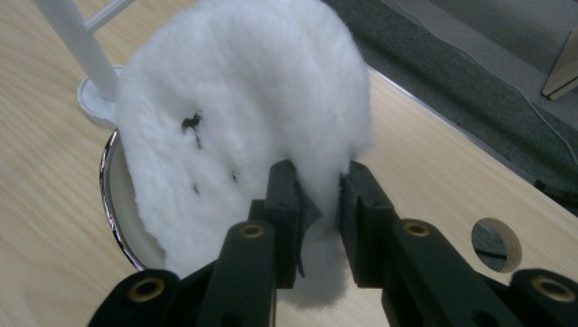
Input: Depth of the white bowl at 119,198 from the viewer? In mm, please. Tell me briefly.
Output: The white bowl at 119,198 is at a depth of 165 millimeters.
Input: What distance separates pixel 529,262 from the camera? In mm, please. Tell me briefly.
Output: Looking through the camera, pixel 529,262 is about 266 millimeters away.
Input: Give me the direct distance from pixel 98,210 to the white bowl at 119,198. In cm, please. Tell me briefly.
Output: Pixel 98,210 and the white bowl at 119,198 sit about 8.6 centimeters from each other.
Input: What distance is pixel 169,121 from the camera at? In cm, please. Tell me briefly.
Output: Pixel 169,121 has a depth from the camera of 12.6 centimeters.
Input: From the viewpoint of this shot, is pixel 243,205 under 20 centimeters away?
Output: Yes.
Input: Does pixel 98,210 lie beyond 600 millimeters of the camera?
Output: No.
